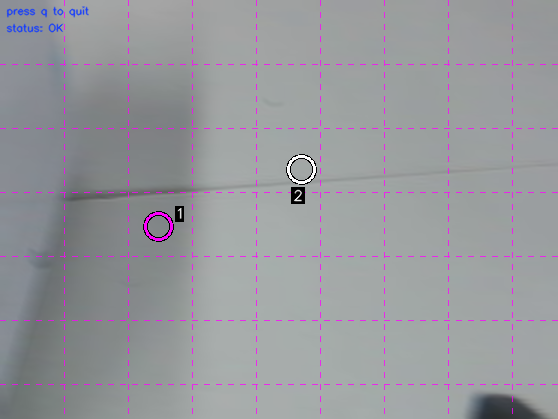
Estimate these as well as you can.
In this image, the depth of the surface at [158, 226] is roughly 0.494 metres.
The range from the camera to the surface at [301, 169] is 0.533 metres.
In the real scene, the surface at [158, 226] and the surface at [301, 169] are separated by 0.093 metres, point to point.
